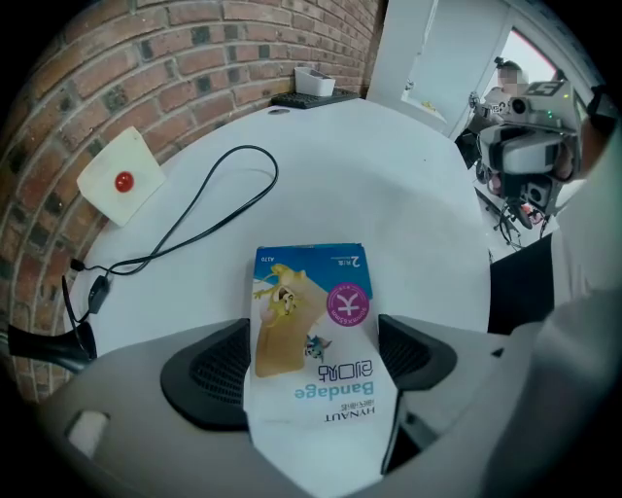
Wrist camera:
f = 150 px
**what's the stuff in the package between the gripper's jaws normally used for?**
it's used for covering small cuts and scrapes.

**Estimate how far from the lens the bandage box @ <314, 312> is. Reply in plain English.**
Depth: 3.6 inches.

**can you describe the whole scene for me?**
a gripper is holding a colorful bandage box over a white table beside a brick wall. a black cable lies on the table, and there's a pale square with a red round thing on it off to the left. on the right, some robotic-looking equipment is near a bright window.

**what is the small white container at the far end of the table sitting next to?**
the brick wall

